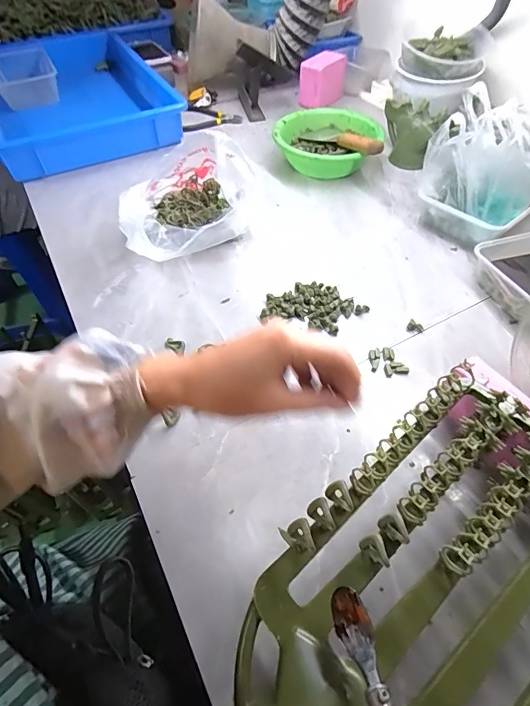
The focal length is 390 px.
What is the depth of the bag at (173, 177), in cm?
60.2
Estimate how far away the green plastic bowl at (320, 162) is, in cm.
75.2
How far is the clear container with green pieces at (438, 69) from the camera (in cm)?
75.8
